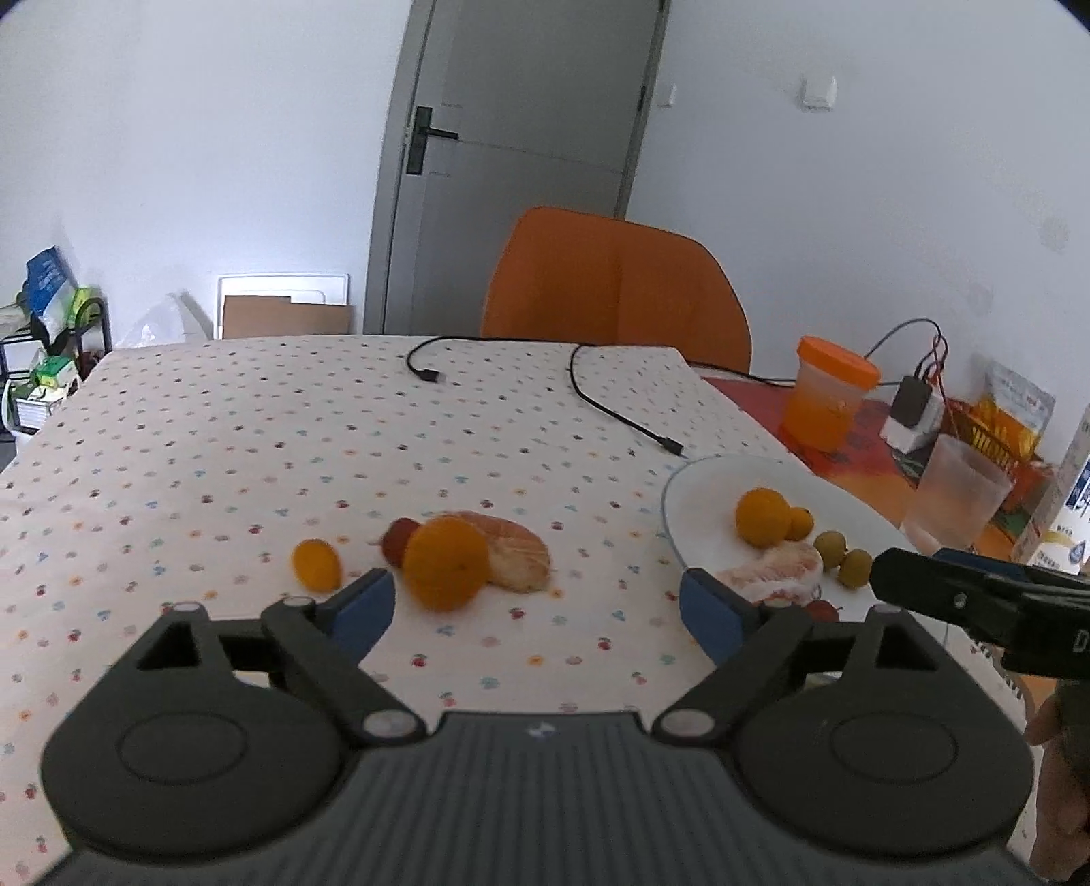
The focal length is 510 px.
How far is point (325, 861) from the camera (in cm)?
3.4
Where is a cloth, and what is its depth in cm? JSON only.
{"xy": [204, 443], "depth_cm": 31.2}
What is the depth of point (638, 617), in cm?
26.0
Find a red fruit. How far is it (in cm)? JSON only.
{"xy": [398, 538], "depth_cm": 25.1}
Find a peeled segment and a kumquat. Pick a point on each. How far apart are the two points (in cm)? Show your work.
Peeled segment: at (518, 559), depth ≈ 26.6 cm
Kumquat: at (317, 565), depth ≈ 22.8 cm
Gap across the image ≈ 9.7 cm
Depth gap = 26.6 - 22.8 = 3.8 cm
Distance = √(gap across the image² + depth gap²) = √(9.7² + 3.8²) = 10.4 cm
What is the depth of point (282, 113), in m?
1.19
